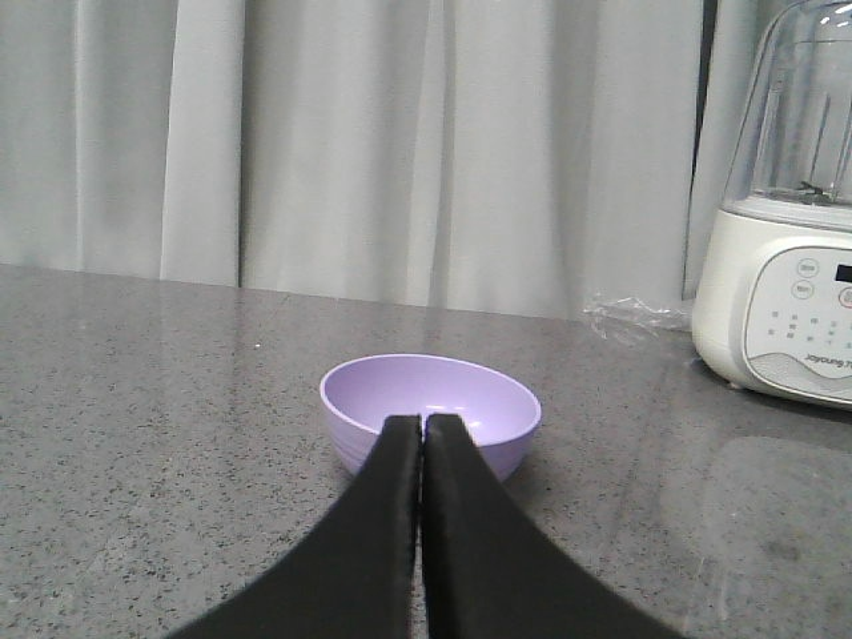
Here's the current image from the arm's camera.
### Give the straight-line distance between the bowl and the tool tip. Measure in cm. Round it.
33 centimeters

